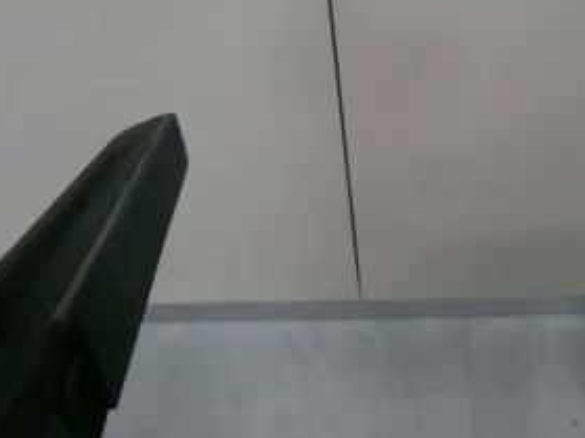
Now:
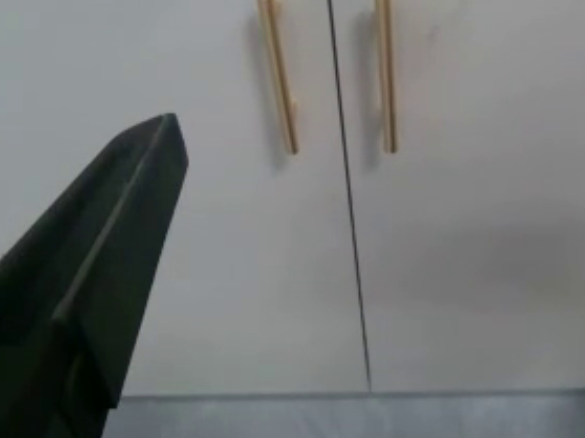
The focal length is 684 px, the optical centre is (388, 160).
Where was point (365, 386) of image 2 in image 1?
[356, 293]
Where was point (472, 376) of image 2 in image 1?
[482, 276]
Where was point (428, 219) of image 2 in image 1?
[429, 34]
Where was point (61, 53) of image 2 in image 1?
out of view
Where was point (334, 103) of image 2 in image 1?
out of view
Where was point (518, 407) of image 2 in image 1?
[534, 328]
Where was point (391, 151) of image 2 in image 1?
out of view
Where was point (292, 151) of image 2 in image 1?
out of view
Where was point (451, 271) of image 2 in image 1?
[457, 118]
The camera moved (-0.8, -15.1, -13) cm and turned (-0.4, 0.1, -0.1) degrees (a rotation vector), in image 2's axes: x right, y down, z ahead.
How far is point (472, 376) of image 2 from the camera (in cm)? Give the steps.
Same point in image 1: (482, 276)
Lens distortion: small
With the camera's turn undone = (482, 276) rotated by (0.4, -0.1, 0.1) degrees = (480, 271)
Shift in y = 271 - 376 = -105 px
Pixels from centre = 271 - 160 = 111 px
Depth = (focal length * move down - pixels from centre * move ahead) / shift = (684 * (-15.1) - 111 * (-13)) / (-105) = (-10328.4 - (-1443)) / (-105) = -8885.4 / (-105) = 84.6 cm
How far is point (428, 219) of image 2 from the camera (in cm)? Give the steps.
Same point in image 1: (429, 34)
Lens distortion: small
With the camera's turn undone = (429, 34) rotated by (0.4, -0.1, 0.1) degrees = (428, 29)
Shift in y = 29 - 219 = -190 px
Pixels from centre = 29 - 160 = -131 px
Depth = (focal length * move down - pixels from centre * move ahead) / shift = (684 * (-15.1) - (-131) * (-13)) / (-190) = (-10328.4 - 1703) / (-190) = -12031.4 / (-190) = 63.3 cm
